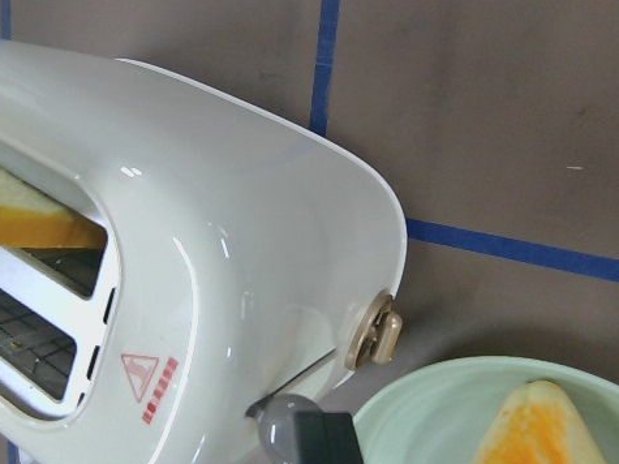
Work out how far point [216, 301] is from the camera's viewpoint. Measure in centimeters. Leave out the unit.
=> 17.2
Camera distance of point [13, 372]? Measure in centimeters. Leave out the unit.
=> 21.8
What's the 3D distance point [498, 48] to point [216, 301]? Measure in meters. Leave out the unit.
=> 0.186
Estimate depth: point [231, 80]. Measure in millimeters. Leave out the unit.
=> 342
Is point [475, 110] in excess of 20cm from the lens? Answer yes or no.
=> yes
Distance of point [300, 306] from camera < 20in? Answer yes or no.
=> yes
